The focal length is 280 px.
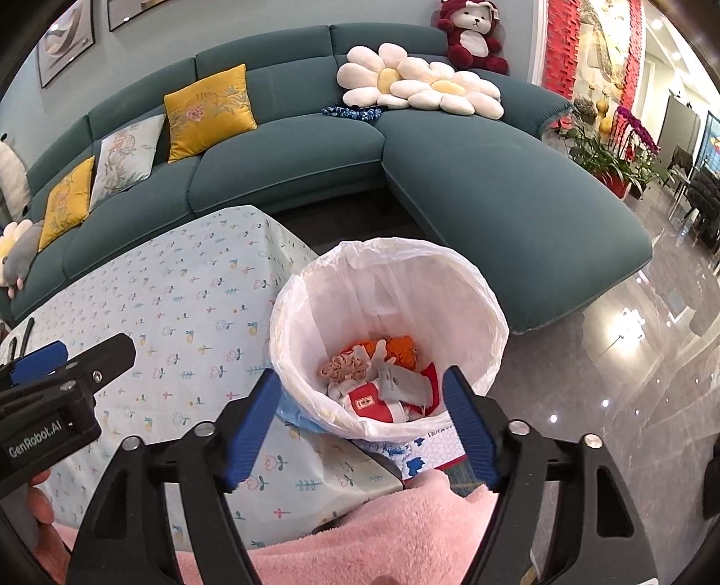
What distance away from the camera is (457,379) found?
0.336ft

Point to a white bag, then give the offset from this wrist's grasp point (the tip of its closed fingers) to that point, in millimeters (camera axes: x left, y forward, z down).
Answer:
[392,287], offset (-43, 278, -59)

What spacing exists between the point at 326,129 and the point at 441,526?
3.576ft

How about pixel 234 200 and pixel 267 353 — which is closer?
pixel 267 353

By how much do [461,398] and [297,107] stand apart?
55.37 inches

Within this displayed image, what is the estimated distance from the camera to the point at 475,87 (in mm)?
957

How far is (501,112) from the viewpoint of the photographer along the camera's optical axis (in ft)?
3.044

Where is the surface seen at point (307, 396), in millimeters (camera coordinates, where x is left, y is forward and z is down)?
(50, 243, 85)

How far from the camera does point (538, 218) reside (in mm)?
503

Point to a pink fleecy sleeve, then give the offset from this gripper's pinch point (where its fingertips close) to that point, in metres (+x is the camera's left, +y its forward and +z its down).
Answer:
(360,540), offset (0.002, 0.023, 0.141)

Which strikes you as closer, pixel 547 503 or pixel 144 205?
pixel 547 503

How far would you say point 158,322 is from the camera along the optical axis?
13.44 inches

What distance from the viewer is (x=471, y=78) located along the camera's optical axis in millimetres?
974

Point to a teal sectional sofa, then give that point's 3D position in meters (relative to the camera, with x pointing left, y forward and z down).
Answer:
(495, 188), at (-0.314, 0.565, -0.268)

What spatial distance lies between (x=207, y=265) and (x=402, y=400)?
0.379m

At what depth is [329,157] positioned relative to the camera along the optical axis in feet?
2.747

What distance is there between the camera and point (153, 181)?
80.2 centimetres

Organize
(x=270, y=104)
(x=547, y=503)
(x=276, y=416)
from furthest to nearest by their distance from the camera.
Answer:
1. (x=270, y=104)
2. (x=547, y=503)
3. (x=276, y=416)

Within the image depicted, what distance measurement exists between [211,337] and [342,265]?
0.198 m

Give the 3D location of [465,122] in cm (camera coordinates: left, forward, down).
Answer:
(-40.2, 86.2, -69.9)
